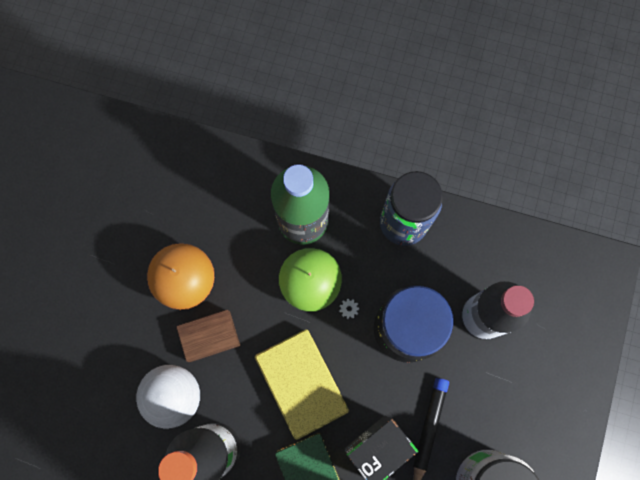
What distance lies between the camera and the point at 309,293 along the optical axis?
80.7 centimetres

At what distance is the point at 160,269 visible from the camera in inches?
31.81

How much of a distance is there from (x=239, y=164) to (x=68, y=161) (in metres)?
0.222

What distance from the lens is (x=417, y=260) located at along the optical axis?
0.880m

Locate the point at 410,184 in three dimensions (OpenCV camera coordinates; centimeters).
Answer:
(9.9, -6.1, 76.7)

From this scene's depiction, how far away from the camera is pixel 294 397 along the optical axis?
822 mm

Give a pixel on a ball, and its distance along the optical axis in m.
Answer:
(168, 396), 0.776 m

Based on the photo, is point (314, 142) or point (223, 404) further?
point (314, 142)

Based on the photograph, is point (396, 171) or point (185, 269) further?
point (396, 171)

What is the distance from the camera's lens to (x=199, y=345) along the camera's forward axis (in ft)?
2.743

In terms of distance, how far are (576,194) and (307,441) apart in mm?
1009

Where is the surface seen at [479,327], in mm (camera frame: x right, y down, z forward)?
(180, 99, 792)

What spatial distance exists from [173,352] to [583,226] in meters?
1.039

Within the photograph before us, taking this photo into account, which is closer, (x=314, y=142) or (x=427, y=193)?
(x=427, y=193)

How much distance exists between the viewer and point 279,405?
820 mm

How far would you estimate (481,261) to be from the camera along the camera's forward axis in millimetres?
880

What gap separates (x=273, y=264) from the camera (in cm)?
88.0

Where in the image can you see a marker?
(430, 428)

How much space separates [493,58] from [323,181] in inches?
39.98
